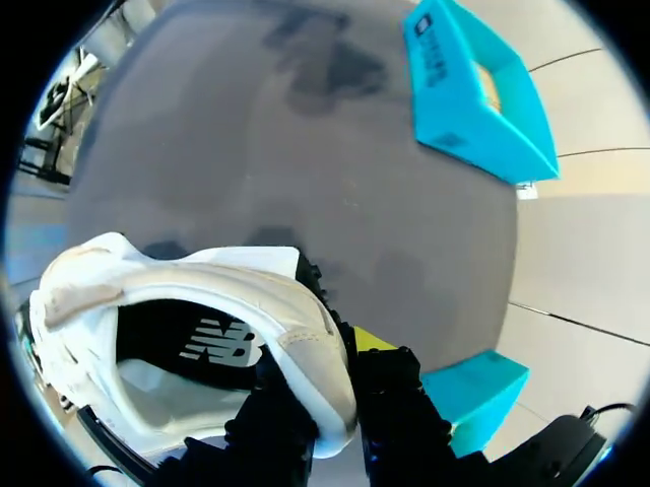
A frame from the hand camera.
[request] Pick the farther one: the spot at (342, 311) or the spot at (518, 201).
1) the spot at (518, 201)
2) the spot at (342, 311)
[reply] 1
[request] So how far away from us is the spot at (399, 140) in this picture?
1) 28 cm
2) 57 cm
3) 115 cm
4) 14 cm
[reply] 1
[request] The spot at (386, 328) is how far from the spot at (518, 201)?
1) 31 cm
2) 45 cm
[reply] 2
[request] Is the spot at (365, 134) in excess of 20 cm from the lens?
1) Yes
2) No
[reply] 1
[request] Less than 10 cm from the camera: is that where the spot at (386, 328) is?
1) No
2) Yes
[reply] 1
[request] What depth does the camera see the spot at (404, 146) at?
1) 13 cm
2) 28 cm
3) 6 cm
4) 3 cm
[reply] 2
